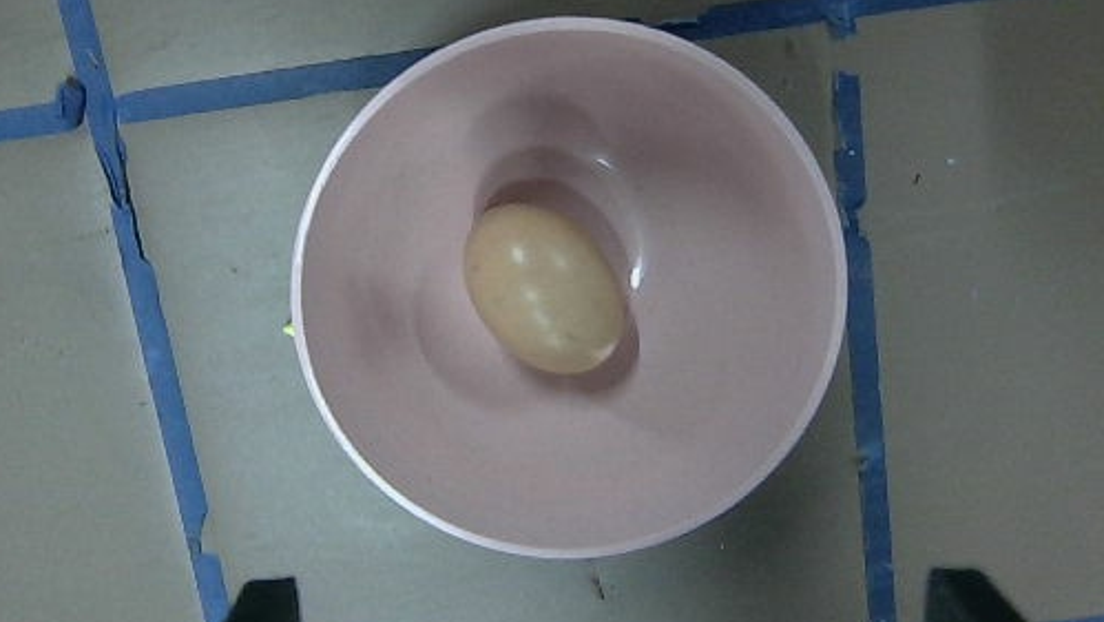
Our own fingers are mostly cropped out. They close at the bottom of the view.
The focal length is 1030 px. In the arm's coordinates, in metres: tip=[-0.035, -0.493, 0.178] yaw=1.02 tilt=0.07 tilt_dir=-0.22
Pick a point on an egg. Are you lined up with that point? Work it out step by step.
Egg: pixel (543, 286)
Going straight down, the gripper lands at: (558, 334)
Offset right in the image ≈ -0.004 m
Offset up in the image ≈ 0.014 m
Image right, in the arm's axes = (cos(yaw), sin(yaw)) = (cos(1.02), sin(1.02)) = (0.523, 0.852)
Image up, in the arm's axes = (-sin(yaw), cos(yaw)) = (-0.852, 0.523)
Move = offset right × image right + offset up × image up = -0.004 × (0.523, 0.852) + 0.014 × (-0.852, 0.523) = (-0.014, 0.004) m
New position = tip + move = (-0.035, -0.493) + (-0.014, 0.004) = (-0.049, -0.489) m
Length of the move = √((-0.014)² + 0.004²) = 0.015 m
Lined up (within 0.02 m)? 0.015 < 0.02, so yes
